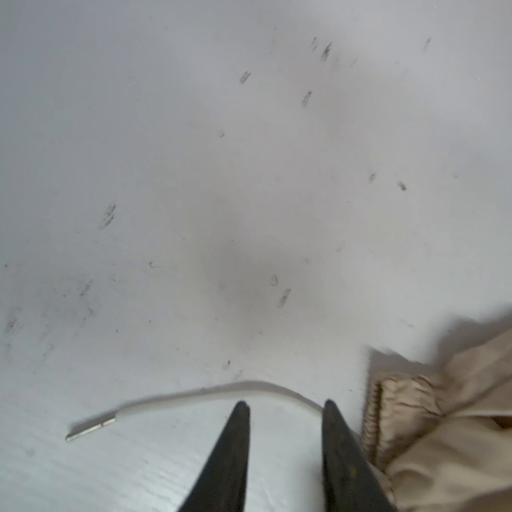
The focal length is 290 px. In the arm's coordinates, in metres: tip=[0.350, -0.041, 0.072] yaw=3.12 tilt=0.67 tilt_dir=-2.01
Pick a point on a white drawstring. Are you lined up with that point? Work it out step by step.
White drawstring: at (195, 398)
Going straight down, the gripper lands at: (244, 369)
Error right in the image: about -0.025 m
Error up in the image: about -0.013 m
Image right, in the arm's axes = (cos(yaw), sin(yaw)) = (cos(3.12), sin(3.12)) = (-1.000, 0.022)
Image up, in the arm's axes = (-sin(yaw), cos(yaw)) = (-0.022, -1.000)
Move = error right * image right + error up * image up = -0.025 * (-1.000, 0.022) + (-0.013) * (-0.022, -1.000) = (0.025, 0.012) m
Target = tip + move = (0.350, -0.041) + (0.025, 0.012) = (0.375, -0.029) m
Length of the move = sqrt(0.025^2 + 0.012^2) = 0.028 m
Lined up (within 0.02 m)? 0.028 >= 0.02, so no
